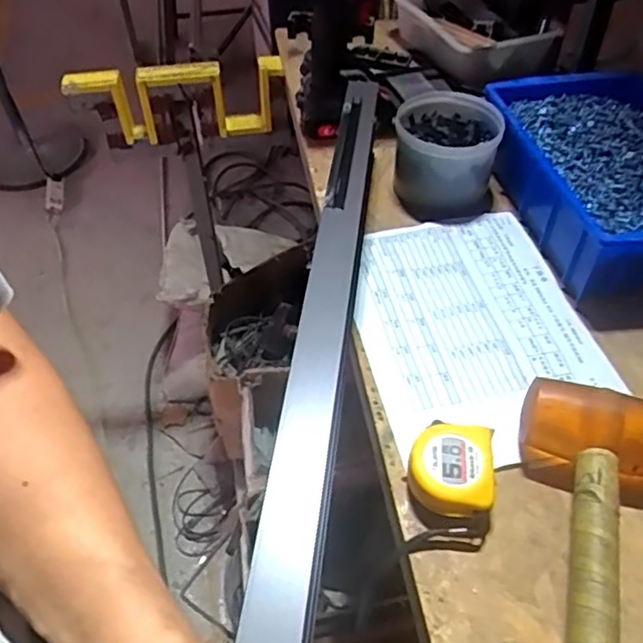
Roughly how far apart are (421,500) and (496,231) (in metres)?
0.32

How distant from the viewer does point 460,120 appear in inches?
28.27

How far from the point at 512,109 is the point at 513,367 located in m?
0.34

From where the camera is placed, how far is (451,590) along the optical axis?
430 mm

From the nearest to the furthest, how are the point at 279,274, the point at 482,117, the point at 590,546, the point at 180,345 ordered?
the point at 590,546, the point at 482,117, the point at 279,274, the point at 180,345

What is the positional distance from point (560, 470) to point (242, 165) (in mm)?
1988

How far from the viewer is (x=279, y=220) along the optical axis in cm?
218.6

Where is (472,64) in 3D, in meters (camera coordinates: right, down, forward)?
(0.221, -0.376, 0.908)

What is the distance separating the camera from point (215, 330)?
1.44 metres

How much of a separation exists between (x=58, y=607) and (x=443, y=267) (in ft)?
1.54

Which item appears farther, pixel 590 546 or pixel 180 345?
pixel 180 345

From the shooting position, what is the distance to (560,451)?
47.5cm

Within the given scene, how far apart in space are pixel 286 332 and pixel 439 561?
0.84 m

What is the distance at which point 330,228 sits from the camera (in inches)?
22.44

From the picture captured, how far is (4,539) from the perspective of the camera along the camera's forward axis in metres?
0.30

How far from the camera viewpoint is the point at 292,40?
3.384 ft

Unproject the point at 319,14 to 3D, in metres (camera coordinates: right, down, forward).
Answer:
(-0.003, -0.389, 0.787)

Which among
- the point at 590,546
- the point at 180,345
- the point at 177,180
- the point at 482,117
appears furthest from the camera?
the point at 177,180

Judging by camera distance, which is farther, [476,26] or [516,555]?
[476,26]

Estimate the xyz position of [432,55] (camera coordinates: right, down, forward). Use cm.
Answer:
(17.1, -41.1, 95.9)

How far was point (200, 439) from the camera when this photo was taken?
1546mm

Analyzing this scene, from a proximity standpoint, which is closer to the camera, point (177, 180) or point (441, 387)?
point (441, 387)

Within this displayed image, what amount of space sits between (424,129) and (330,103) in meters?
0.13
